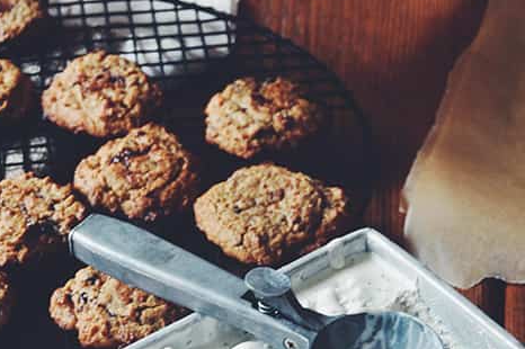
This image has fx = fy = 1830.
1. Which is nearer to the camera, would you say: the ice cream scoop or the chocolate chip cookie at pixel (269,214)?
The ice cream scoop.
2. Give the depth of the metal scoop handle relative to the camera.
85.7 cm.
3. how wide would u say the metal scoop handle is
2.3 cm.
